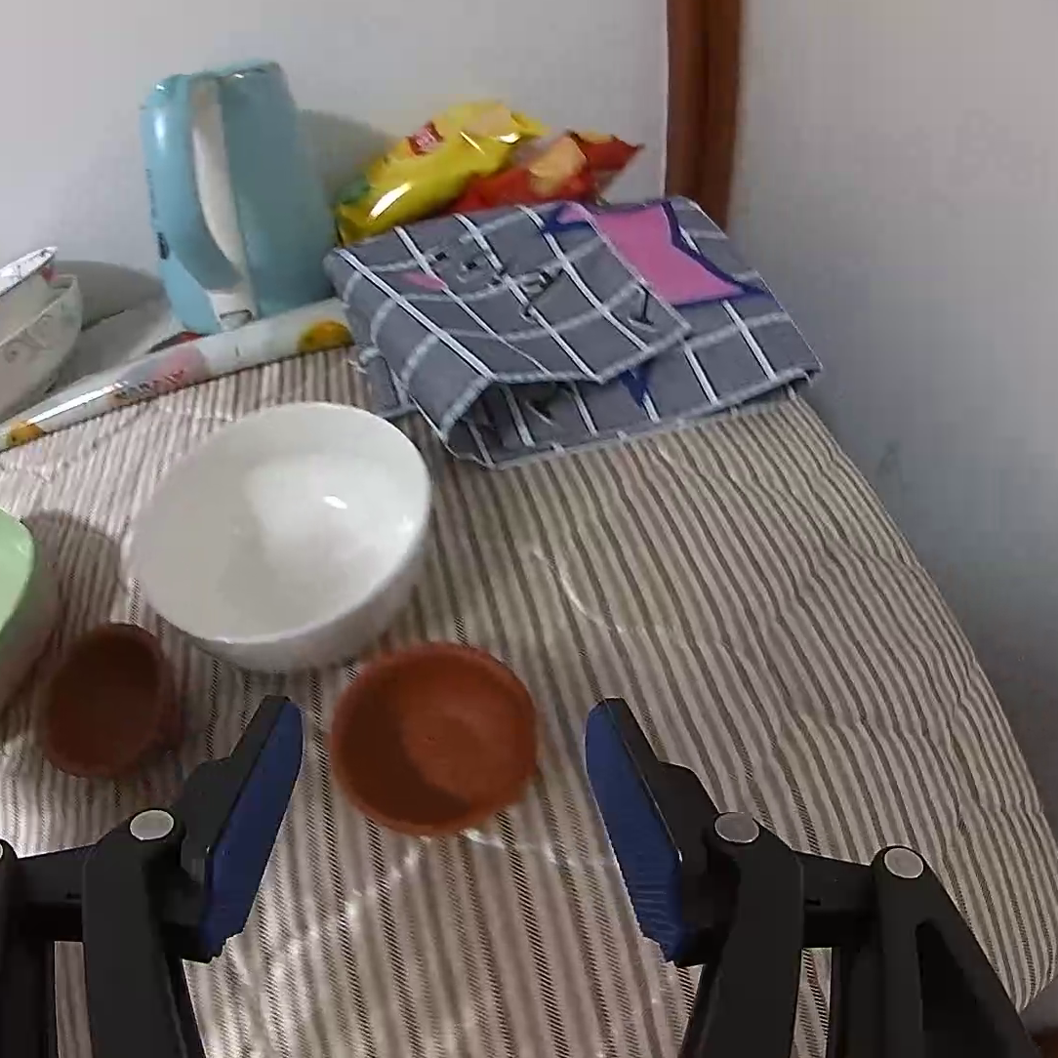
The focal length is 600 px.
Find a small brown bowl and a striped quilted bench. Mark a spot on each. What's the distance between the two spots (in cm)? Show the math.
Small brown bowl: pixel (433, 736), depth ≈ 21.5 cm
Striped quilted bench: pixel (726, 624), depth ≈ 24.1 cm
Gap in the image plane ≈ 13.2 cm
Depth gap = 24.1 − 21.5 = 2.6 cm
Straight-line distance = √(gap in the image plane² + depth gap²) = √(13.2² + 2.6²) = 13.5 cm
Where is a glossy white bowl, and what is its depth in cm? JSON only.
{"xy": [287, 531], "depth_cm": 26.6}
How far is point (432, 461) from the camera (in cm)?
31.4
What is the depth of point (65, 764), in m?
0.19
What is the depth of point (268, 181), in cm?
33.8
